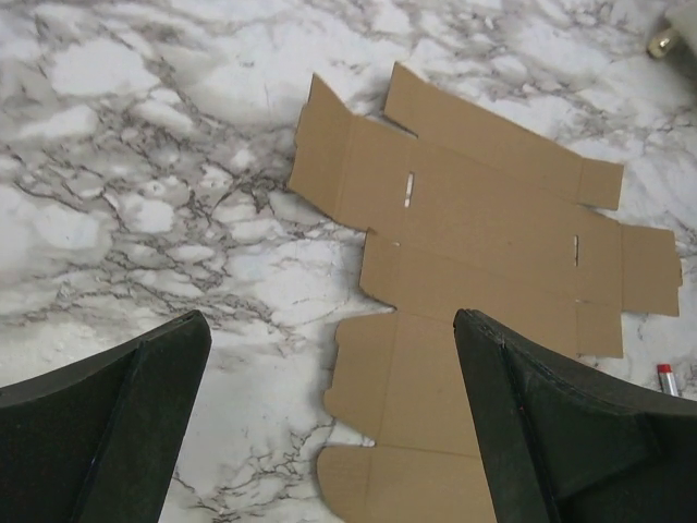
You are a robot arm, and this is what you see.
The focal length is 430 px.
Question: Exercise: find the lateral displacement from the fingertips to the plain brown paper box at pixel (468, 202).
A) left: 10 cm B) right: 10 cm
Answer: B

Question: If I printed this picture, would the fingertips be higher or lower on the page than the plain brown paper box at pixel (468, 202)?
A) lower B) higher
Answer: A

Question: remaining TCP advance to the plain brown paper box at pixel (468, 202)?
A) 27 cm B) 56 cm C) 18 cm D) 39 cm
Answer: C

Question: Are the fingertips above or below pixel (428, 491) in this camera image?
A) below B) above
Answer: B

